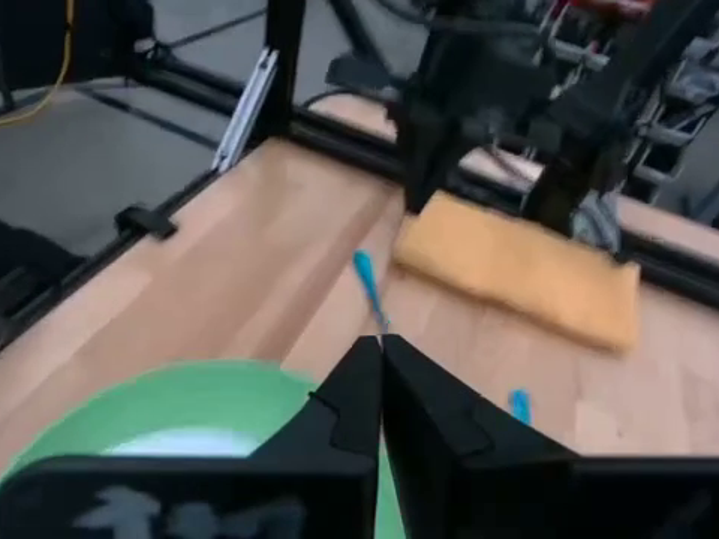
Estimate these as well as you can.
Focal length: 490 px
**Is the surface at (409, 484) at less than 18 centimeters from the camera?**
Yep

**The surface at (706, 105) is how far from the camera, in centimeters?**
180 centimeters

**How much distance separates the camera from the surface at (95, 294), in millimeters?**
395 millimeters

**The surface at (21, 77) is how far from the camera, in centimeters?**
197 centimeters

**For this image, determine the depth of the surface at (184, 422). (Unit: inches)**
13 inches

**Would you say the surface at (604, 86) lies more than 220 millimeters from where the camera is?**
Yep

